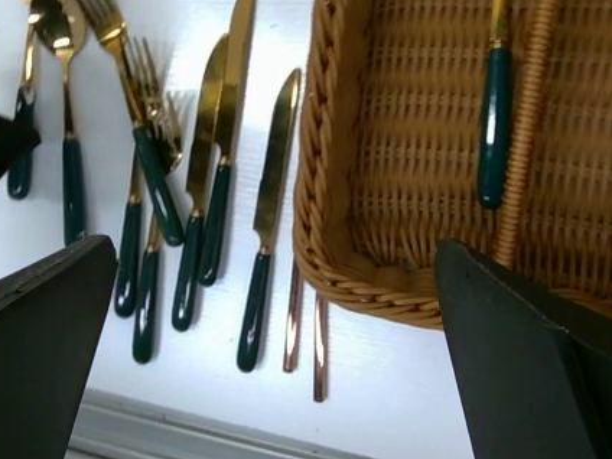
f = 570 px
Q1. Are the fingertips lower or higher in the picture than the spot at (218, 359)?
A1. higher

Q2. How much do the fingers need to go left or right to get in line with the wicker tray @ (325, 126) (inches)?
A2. right by 0.8 inches

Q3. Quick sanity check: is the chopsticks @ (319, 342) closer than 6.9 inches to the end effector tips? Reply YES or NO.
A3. NO

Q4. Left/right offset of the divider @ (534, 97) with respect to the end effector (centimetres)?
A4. right by 11.0 centimetres

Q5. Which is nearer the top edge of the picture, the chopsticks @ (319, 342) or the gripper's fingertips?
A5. the gripper's fingertips

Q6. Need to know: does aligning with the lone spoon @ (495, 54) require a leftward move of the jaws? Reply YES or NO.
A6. NO

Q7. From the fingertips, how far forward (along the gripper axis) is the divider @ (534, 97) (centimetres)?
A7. 10.5 centimetres

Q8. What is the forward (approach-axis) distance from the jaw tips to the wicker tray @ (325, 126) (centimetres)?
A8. 11.7 centimetres

